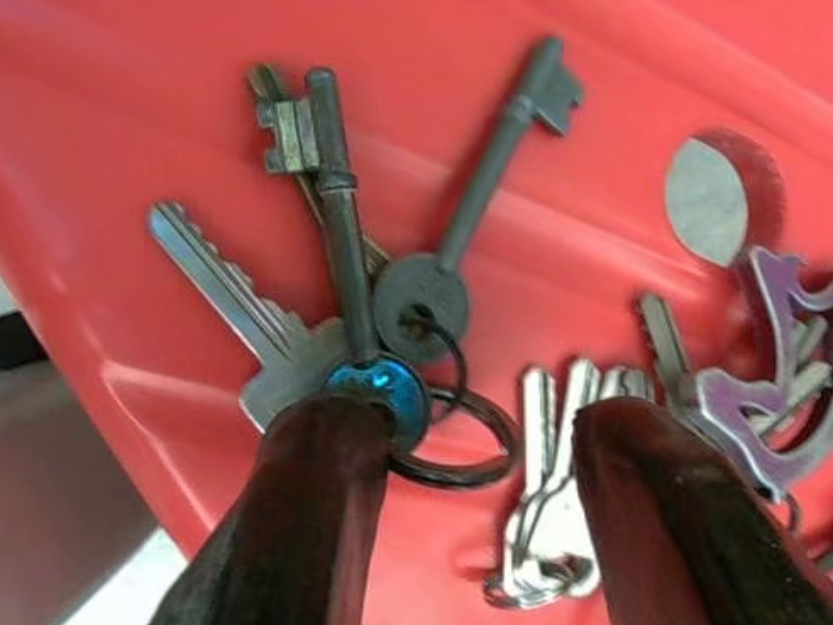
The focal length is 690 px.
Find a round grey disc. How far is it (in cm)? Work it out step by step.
Location: (412, 285)
Endpoints: (413, 254), (429, 360)
Span in pixels = sqrt((429 - 413)^2 + (360 - 254)^2) = 107 px
Physical span ≈ 1.8 cm
Distance = focal length * physical span / span in pixels = 690 * 1.8 / 107 = 11.6 cm
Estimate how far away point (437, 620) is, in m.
0.13
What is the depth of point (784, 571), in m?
0.06
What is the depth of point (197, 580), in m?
0.06
